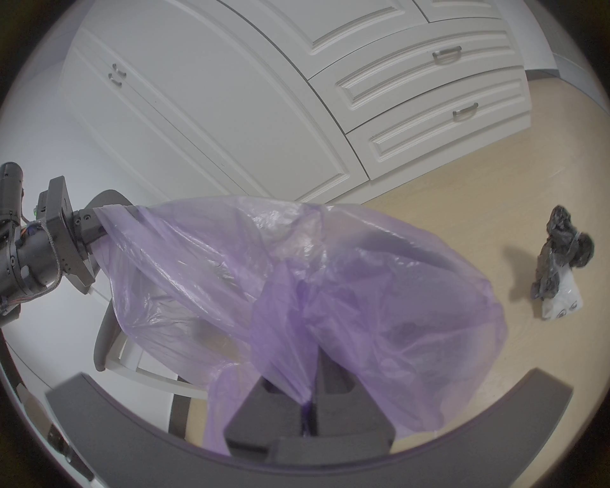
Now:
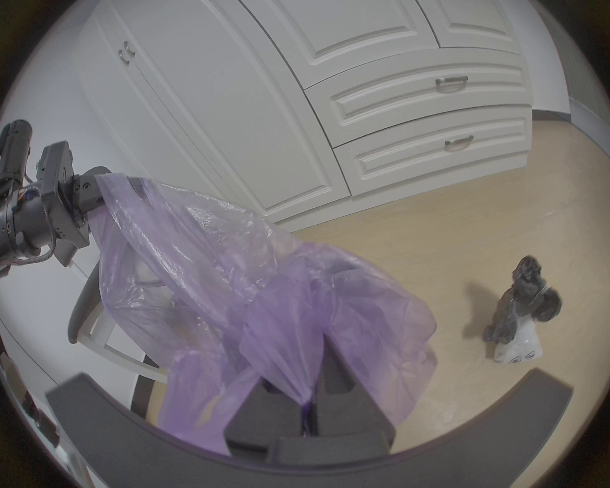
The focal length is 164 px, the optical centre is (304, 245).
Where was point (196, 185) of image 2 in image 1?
[210, 194]
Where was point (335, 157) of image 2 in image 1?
[349, 143]
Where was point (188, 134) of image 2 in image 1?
[195, 144]
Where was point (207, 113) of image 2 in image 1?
[212, 119]
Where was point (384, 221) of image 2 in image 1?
[407, 200]
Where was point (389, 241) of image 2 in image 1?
[417, 219]
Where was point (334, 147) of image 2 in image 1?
[346, 133]
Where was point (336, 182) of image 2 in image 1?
[353, 169]
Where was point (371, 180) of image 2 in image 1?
[387, 161]
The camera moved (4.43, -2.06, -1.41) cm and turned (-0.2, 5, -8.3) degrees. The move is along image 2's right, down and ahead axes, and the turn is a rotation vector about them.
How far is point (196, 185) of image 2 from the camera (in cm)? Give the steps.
In image 1: (210, 194)
Lens distortion: too large to triangulate
Depth by eye: about 58.5 cm
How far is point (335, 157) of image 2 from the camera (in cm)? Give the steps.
In image 1: (349, 143)
Lens distortion: too large to triangulate
Depth by eye: about 46.8 cm
